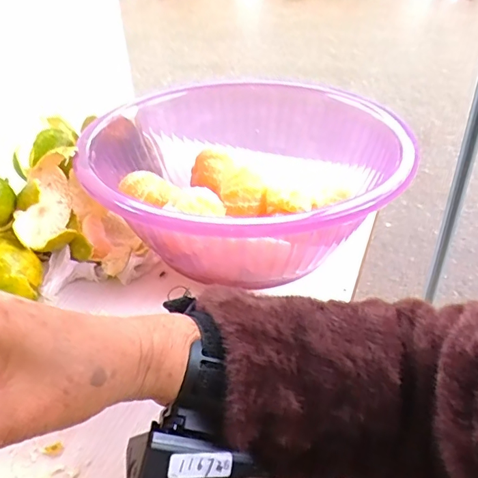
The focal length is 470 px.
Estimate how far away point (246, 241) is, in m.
0.45
